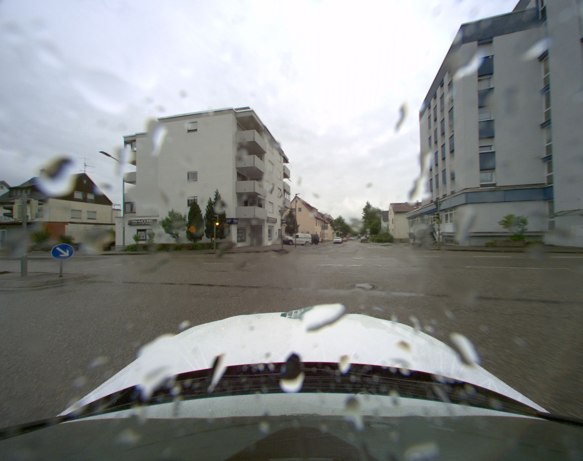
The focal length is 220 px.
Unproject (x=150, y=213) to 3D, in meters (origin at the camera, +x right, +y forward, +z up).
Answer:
(-18.74, 28.16, 2.05)

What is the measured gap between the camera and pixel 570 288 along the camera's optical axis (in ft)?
16.9

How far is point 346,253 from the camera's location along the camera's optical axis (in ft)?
47.8

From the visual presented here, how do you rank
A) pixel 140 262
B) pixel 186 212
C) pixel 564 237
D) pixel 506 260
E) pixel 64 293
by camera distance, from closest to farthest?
pixel 64 293 < pixel 506 260 < pixel 140 262 < pixel 564 237 < pixel 186 212

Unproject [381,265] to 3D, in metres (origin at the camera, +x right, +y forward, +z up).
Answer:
(3.54, 9.03, -1.47)

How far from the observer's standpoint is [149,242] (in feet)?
68.9

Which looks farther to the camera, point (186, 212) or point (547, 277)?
point (186, 212)

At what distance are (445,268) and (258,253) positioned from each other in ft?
37.9

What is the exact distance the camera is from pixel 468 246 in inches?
712

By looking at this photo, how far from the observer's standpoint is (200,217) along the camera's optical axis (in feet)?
65.9

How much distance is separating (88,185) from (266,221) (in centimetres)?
2828

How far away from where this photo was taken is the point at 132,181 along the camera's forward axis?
1150 inches

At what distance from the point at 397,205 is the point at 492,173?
4162cm

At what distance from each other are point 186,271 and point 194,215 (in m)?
12.4

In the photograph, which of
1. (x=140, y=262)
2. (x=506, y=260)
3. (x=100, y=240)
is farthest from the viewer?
(x=100, y=240)

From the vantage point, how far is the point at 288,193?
38.0 m

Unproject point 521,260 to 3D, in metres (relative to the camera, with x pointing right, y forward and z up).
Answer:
(9.70, 9.34, -1.33)

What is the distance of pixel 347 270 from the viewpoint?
8042 millimetres

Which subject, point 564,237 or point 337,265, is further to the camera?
point 564,237

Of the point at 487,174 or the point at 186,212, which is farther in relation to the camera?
the point at 186,212

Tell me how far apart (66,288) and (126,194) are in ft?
92.3

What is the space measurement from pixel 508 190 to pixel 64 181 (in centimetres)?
5233

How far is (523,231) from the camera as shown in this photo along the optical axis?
1831cm
